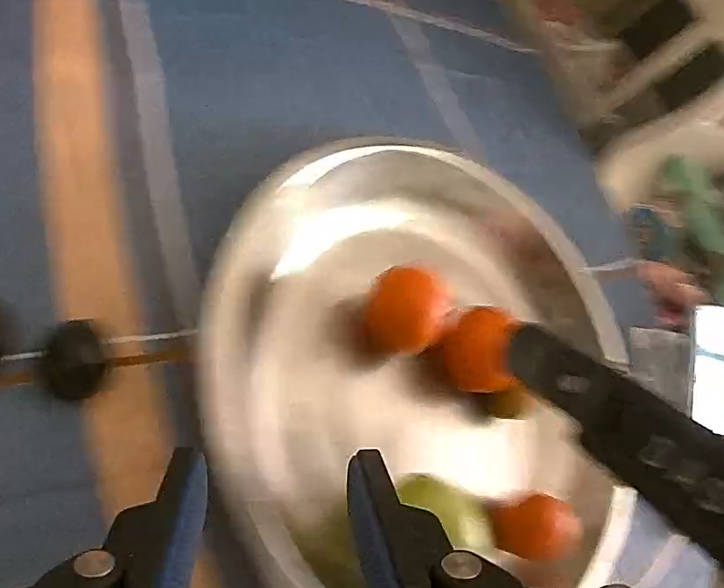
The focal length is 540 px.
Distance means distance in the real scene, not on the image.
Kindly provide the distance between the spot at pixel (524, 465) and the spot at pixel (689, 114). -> 325 mm
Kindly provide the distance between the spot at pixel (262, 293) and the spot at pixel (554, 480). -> 184 mm
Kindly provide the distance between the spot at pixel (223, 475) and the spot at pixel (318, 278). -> 100 mm
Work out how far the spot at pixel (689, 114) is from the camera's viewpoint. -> 374 mm
